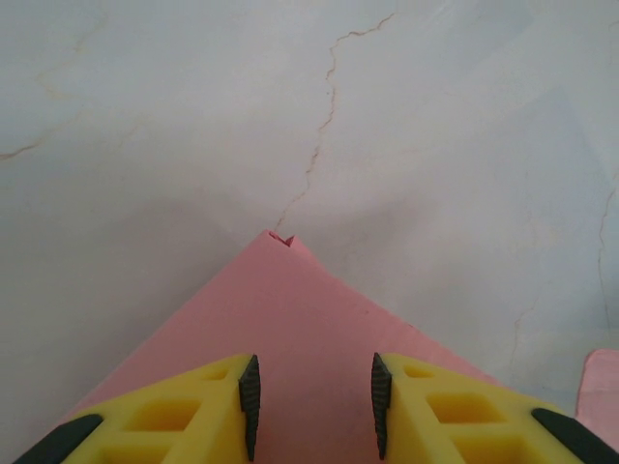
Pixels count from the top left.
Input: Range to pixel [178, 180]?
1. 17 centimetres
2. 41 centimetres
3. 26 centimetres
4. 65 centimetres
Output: 1
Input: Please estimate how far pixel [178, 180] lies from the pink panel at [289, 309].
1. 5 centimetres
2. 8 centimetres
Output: 2
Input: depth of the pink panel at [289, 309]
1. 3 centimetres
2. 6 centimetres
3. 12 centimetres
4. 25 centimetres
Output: 3
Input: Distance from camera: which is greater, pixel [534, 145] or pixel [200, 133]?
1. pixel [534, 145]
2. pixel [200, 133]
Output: 1
